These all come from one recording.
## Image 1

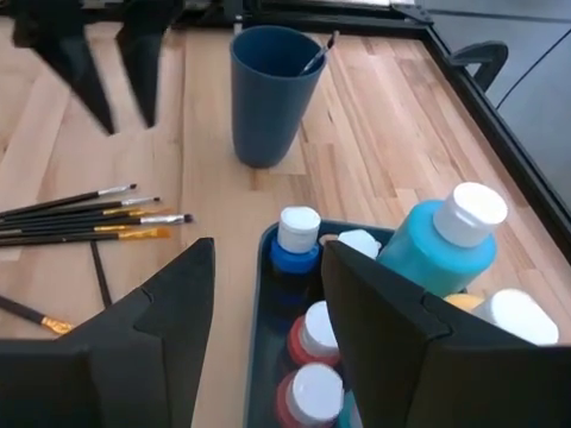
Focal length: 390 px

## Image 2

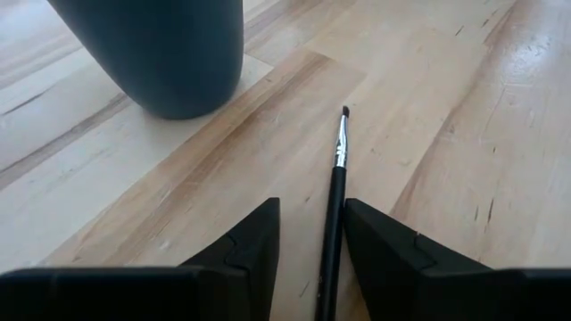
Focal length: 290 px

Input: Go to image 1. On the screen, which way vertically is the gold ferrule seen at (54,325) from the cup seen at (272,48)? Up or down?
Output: down
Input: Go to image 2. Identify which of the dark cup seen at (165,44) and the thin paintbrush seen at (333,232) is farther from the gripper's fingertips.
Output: the dark cup
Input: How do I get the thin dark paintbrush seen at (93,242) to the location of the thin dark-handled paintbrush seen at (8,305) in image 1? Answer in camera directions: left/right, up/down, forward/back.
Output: left: 5.1 cm, then down: 4.6 cm, then back: 4.4 cm
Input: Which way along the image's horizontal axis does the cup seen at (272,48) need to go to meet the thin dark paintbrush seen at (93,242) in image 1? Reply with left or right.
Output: left
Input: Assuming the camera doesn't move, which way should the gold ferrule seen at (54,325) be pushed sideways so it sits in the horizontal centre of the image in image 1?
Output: right
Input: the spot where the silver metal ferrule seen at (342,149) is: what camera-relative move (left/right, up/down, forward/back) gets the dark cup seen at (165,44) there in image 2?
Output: right: 6.9 cm, then down: 3.8 cm, then forward: 2.2 cm
